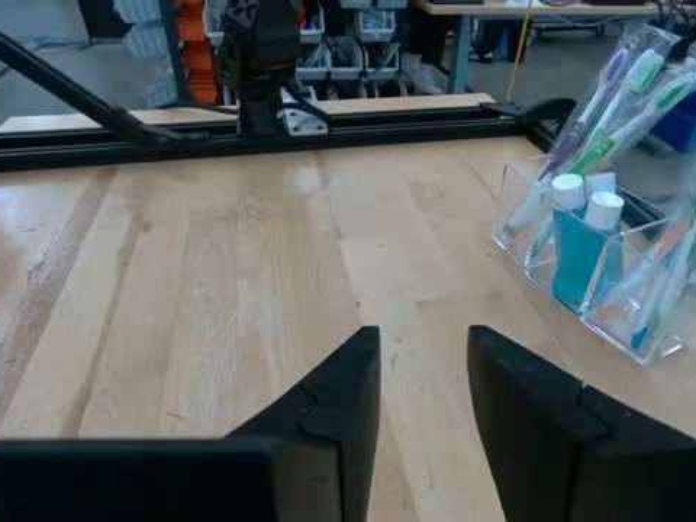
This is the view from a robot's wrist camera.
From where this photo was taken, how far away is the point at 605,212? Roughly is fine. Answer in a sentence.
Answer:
The camera is separated from the point at 605,212 by 316 mm.
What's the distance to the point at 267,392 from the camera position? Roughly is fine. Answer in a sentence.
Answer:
The point at 267,392 lies at roughly 311 mm from the camera.
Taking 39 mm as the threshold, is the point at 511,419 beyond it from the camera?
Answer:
yes
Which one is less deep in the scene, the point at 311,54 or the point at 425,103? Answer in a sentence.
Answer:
Between the point at 311,54 and the point at 425,103, the one that comes first in depth is the point at 425,103.
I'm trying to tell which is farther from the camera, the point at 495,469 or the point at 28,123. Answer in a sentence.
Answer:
Between the point at 495,469 and the point at 28,123, the more distant from the lens is the point at 28,123.
